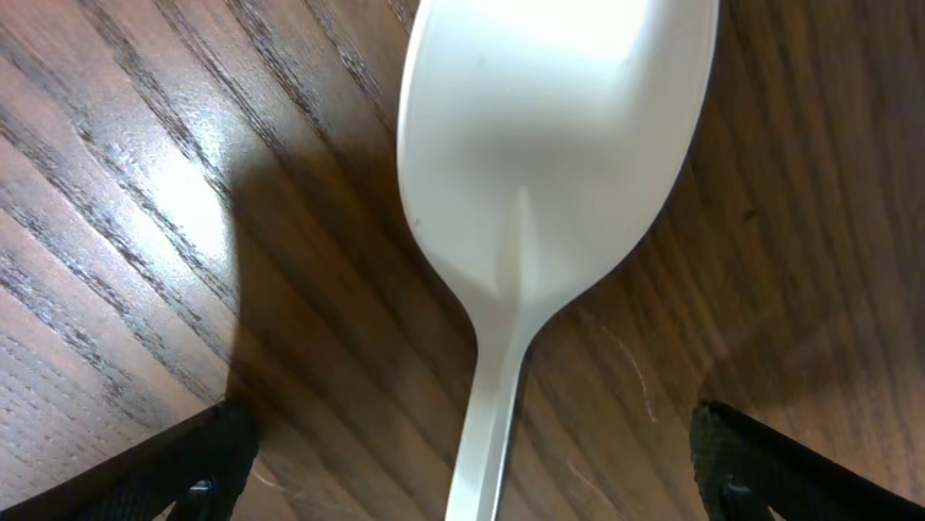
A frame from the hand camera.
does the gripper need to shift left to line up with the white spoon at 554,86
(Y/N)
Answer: N.
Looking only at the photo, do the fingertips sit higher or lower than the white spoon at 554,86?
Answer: Lower.
